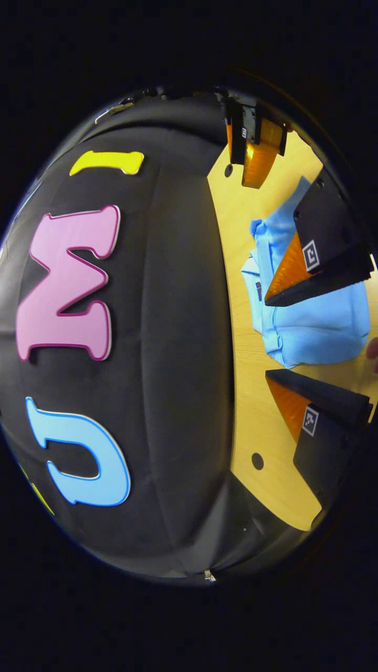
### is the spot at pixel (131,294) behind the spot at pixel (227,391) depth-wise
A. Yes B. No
B. No

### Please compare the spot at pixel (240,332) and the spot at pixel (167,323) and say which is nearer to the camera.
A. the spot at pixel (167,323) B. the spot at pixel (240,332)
A. the spot at pixel (167,323)

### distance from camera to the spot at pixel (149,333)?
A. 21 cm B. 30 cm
B. 30 cm

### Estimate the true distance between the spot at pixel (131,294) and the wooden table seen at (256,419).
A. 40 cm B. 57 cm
A. 40 cm

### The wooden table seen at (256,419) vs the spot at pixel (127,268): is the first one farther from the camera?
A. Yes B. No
A. Yes

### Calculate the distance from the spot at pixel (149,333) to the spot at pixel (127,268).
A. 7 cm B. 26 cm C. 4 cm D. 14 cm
D. 14 cm

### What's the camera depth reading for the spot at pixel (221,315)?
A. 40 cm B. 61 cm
A. 40 cm

